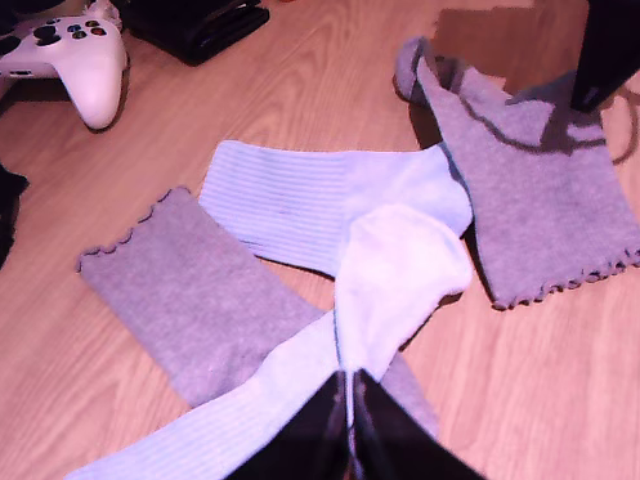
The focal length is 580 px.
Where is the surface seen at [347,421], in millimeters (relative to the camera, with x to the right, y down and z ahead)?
(5, 36, 114)

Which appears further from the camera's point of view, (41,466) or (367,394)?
(41,466)

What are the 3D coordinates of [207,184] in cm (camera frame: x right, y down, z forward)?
(-7.0, -3.5, 36.8)

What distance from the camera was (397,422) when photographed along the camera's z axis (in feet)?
0.336

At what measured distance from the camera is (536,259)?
0.305 m

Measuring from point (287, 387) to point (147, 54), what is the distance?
14.40 inches

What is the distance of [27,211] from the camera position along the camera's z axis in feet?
1.357

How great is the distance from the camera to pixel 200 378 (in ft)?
0.966

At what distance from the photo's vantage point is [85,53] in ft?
1.494

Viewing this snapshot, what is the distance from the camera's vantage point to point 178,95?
474 mm

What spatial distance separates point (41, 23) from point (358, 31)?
0.858 ft

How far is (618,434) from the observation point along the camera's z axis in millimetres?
252

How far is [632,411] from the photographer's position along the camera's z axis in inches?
10.11

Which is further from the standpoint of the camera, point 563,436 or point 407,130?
point 407,130

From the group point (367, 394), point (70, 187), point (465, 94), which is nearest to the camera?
point (367, 394)

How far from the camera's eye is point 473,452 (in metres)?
0.257

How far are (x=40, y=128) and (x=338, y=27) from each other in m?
0.256

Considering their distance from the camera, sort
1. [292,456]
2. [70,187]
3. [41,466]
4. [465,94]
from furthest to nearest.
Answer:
[70,187] > [465,94] > [41,466] > [292,456]

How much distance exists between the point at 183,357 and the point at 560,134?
9.32 inches

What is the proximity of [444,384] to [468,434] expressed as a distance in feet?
0.087

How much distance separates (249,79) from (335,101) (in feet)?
0.265

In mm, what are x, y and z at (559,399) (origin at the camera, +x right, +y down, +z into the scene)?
(111, 74, 266)

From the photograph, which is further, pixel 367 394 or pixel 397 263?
pixel 397 263
